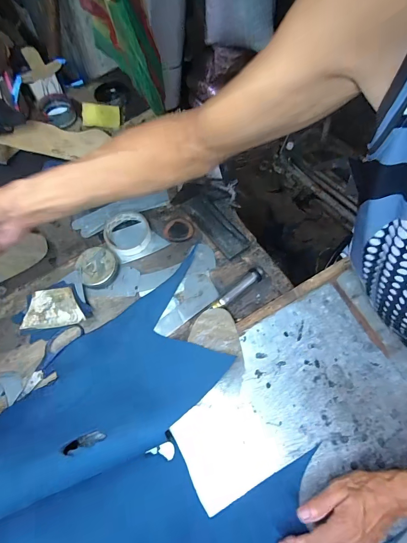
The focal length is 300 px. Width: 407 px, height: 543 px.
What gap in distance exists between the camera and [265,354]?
471 mm

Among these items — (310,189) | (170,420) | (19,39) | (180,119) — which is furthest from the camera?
(310,189)

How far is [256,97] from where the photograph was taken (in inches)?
10.82

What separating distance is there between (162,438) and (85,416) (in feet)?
0.368

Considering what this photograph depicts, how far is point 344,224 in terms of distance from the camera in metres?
1.598

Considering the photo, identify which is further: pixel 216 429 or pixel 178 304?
pixel 178 304

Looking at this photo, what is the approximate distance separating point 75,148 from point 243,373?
1.890ft

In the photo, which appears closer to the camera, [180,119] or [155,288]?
[180,119]

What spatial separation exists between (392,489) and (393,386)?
0.444 ft

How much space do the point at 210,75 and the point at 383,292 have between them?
1.599 m

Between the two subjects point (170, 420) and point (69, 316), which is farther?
point (69, 316)

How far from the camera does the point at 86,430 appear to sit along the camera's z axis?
1.313ft

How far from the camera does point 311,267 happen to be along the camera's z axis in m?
1.755

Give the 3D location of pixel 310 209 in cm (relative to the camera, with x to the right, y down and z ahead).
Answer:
(58.6, -34.0, 164.3)

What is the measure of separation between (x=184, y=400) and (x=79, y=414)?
15.0 cm

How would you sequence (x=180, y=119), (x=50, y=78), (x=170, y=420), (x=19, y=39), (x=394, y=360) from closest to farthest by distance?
(x=180, y=119), (x=170, y=420), (x=394, y=360), (x=50, y=78), (x=19, y=39)

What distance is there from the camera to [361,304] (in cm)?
48.5

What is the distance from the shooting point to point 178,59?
1.622 meters

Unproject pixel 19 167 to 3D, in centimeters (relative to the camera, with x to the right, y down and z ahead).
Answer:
(-37.5, -21.1, 61.1)

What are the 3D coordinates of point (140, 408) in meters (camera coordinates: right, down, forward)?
(-0.089, 0.193, 0.423)

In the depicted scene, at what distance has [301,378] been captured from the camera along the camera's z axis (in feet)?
1.502

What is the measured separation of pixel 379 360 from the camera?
45.9cm

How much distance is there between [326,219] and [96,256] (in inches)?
54.90
